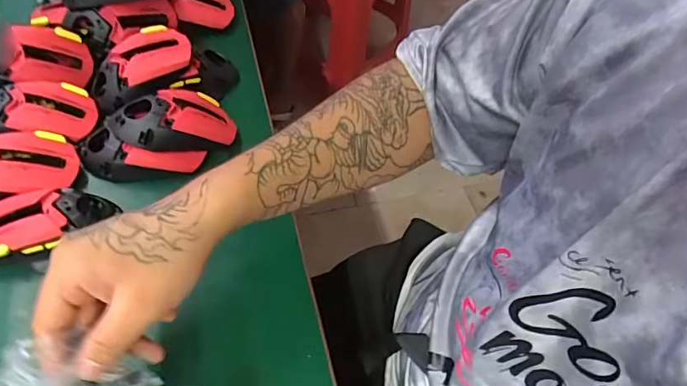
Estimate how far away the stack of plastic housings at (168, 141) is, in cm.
49.2
